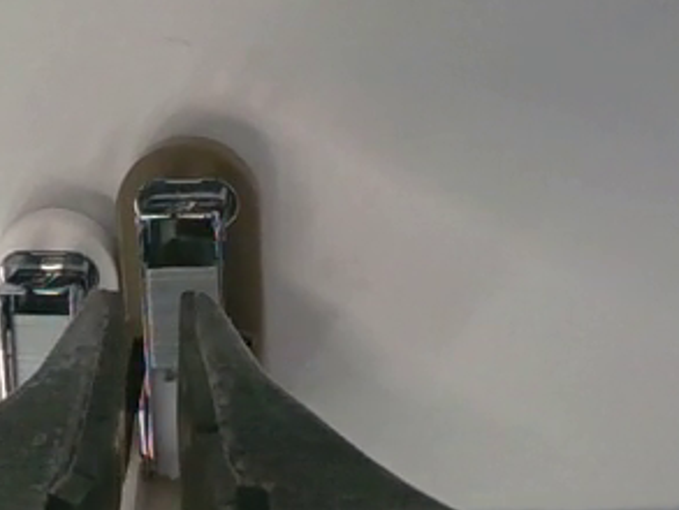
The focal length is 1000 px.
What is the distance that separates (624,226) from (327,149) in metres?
0.057

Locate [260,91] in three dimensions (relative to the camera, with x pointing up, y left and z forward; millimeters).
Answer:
(31, 15, 188)

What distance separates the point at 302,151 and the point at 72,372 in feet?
0.312

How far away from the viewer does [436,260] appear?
0.199 metres

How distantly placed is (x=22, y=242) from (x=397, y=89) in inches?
3.10

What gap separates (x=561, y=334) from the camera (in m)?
0.205

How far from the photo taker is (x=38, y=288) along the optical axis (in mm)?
184

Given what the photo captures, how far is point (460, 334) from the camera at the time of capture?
0.670 feet

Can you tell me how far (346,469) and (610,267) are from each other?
0.414 ft

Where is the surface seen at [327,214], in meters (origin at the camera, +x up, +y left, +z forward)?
(0.008, 0.003, 0.196)

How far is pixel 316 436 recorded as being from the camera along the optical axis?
0.093 m

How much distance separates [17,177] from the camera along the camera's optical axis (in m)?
0.191

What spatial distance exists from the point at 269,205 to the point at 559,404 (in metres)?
0.070

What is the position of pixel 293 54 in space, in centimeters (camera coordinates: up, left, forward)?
(3.7, 0.9, 18.6)

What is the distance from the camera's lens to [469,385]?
0.208m

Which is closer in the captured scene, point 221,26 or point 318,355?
point 221,26

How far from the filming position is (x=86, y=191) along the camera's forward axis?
0.193 metres

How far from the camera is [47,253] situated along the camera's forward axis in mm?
188

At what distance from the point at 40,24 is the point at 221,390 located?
0.355 ft
